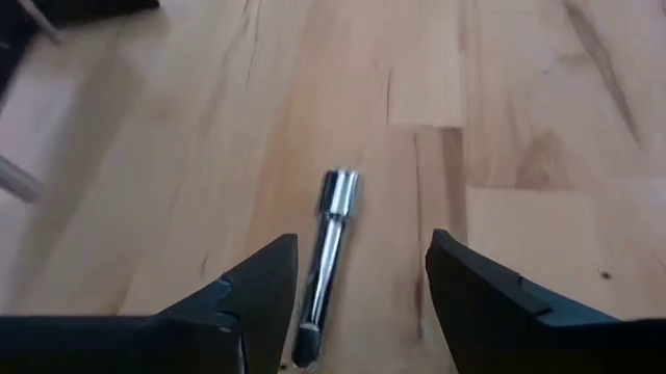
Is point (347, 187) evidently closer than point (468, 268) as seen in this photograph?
No

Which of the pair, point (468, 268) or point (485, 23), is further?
point (485, 23)

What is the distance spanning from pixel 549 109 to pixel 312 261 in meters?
0.125

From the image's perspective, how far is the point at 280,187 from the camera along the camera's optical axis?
15.0 centimetres

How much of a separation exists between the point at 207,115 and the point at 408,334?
14.2 cm

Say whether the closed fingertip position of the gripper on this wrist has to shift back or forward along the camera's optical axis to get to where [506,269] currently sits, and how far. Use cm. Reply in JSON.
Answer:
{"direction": "back", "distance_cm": 3.2}

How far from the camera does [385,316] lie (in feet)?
0.388

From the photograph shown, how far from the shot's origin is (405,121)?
159mm

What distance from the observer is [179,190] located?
0.156 metres

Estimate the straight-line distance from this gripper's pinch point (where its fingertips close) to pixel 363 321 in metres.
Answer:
0.029

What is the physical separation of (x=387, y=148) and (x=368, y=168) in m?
0.014

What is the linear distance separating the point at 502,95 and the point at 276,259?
0.135 m

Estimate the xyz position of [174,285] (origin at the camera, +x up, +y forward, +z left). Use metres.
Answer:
(-0.038, 0.134, 0.065)

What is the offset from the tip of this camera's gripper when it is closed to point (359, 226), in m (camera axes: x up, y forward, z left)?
(0.004, 0.026, 0.000)

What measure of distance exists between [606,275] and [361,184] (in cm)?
9.3

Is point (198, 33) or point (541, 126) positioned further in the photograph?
point (198, 33)

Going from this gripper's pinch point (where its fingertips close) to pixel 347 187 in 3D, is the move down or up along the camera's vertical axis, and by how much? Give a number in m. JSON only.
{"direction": "up", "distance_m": 0.020}

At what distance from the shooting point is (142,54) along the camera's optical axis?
0.695ft

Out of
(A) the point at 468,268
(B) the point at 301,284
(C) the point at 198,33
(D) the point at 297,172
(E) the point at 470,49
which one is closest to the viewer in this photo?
(A) the point at 468,268

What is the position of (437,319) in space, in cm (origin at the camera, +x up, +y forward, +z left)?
(-4.5, 11.6, -3.5)

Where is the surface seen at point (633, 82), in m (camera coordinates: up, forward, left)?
(0.049, 0.152, -0.136)

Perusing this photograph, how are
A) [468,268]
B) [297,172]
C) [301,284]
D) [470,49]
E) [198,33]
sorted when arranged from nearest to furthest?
[468,268] < [301,284] < [297,172] < [470,49] < [198,33]

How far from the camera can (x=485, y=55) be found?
17.2 centimetres

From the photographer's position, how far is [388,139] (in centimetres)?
15.5

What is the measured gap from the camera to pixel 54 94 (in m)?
0.204

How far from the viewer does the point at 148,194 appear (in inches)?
6.21

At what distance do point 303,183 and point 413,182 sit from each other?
0.048 metres
